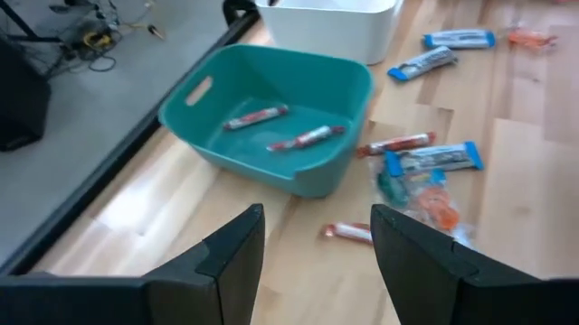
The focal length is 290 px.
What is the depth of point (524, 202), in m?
0.265
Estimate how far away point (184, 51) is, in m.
2.159
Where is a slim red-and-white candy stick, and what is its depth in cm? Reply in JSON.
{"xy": [268, 113], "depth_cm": 37.2}
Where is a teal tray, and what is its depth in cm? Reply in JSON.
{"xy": [251, 78], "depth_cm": 38.3}
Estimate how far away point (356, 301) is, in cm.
24.3
